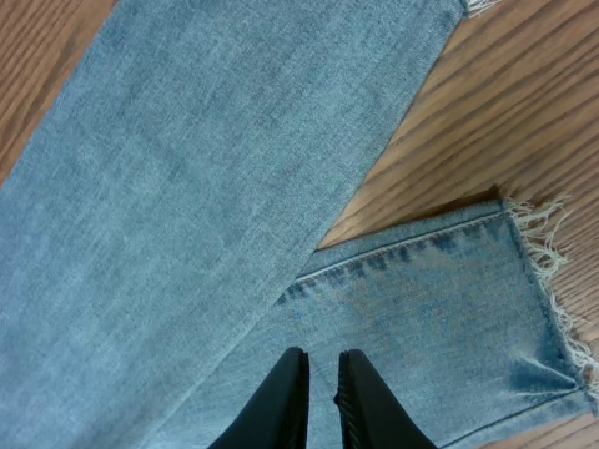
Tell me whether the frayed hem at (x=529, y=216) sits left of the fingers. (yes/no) no
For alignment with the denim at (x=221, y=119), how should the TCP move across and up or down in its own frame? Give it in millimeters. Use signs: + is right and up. (-52, 34)
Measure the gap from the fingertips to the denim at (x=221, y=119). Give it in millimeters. 149
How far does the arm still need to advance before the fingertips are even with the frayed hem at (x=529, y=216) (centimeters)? 10.6
